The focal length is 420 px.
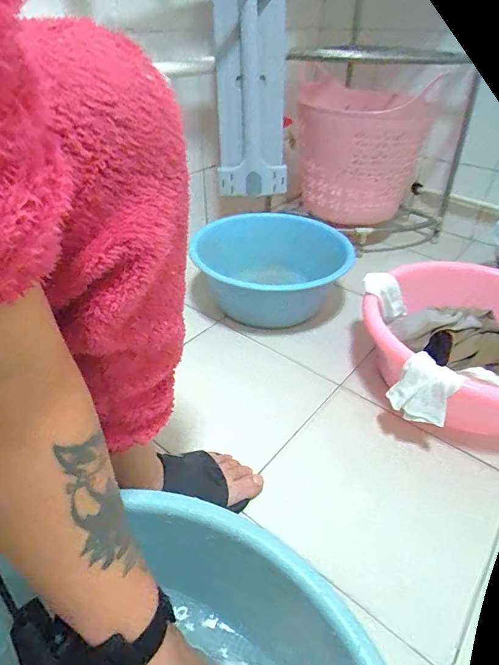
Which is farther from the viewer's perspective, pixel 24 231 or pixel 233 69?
pixel 233 69

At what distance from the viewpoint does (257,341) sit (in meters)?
0.851

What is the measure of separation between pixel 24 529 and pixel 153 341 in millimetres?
156

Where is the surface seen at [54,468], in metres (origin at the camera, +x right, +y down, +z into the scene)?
(-0.114, 0.080, 0.245)

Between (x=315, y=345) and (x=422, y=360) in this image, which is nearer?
(x=422, y=360)

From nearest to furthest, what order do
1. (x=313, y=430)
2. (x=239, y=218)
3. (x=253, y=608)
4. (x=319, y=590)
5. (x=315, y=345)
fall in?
(x=319, y=590)
(x=253, y=608)
(x=313, y=430)
(x=315, y=345)
(x=239, y=218)

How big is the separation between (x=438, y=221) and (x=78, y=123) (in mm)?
1025

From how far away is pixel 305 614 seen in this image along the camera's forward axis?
399 mm

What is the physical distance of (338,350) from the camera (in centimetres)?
80.1

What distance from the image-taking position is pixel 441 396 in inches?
22.81

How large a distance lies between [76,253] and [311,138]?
86.5cm

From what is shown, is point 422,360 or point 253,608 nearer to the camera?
point 253,608

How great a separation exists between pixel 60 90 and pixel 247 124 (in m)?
0.915

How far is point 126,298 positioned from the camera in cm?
29.7

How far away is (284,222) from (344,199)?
6.95 inches

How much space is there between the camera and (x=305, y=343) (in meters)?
0.838

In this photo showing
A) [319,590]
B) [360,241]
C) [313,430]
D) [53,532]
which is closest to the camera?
[53,532]

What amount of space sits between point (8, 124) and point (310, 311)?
0.766 meters

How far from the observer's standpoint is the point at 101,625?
0.269 meters

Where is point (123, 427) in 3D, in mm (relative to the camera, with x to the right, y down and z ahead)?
(-116, 88, 389)

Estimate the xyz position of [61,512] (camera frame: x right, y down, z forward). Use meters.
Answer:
(-0.111, 0.107, 0.250)

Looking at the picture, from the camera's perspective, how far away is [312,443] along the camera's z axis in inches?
27.61

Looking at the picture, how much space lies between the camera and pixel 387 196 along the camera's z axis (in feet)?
3.392
